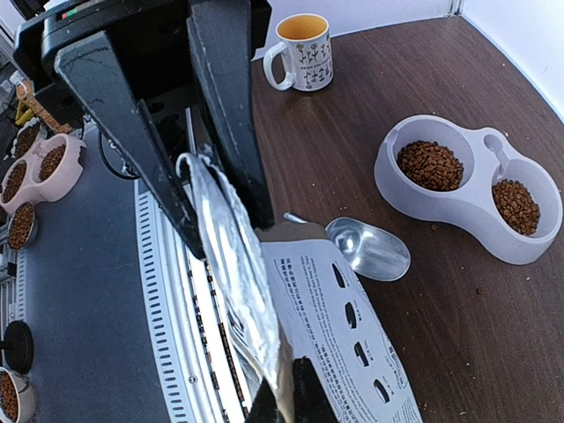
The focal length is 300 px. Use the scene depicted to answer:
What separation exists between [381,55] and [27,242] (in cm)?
83.6

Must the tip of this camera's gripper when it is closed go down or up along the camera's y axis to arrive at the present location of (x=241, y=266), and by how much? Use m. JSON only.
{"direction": "up", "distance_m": 0.040}

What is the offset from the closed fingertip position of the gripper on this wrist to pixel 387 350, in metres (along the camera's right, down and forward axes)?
(0.069, 0.043, 0.093)

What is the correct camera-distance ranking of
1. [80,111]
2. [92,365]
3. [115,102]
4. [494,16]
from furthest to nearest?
[494,16] > [92,365] > [80,111] > [115,102]

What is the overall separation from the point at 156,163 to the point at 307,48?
1.371ft

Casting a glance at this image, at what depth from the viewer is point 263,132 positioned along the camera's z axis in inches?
19.35

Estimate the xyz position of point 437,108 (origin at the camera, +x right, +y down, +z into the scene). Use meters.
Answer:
(0.263, -0.176, 0.456)

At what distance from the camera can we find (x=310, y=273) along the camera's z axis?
0.17 m

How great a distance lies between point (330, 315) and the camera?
6.42 inches

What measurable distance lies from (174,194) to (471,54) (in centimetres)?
68.8

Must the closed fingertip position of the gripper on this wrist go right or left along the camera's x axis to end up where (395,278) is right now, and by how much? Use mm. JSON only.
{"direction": "right", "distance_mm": 122}

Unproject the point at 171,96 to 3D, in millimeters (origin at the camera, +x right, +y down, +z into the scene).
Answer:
(-52, -51, 122)

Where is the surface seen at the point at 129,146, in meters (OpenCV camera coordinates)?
(-0.044, -0.018, 0.075)

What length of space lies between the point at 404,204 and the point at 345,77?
27.9 cm

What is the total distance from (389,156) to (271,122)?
0.21 metres

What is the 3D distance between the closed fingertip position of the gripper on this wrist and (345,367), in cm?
6.9

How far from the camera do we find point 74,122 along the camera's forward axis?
0.352 feet

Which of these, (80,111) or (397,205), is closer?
(80,111)

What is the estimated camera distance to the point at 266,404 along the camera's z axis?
0.06 meters

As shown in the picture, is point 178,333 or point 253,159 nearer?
point 253,159

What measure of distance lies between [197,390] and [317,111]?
47.1 cm

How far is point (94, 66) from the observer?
68mm

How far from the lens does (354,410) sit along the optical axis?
5.13 inches

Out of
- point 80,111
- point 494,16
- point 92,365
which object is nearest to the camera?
point 80,111

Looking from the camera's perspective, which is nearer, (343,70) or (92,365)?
(92,365)

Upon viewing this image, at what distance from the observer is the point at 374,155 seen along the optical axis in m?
0.44

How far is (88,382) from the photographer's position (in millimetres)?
357
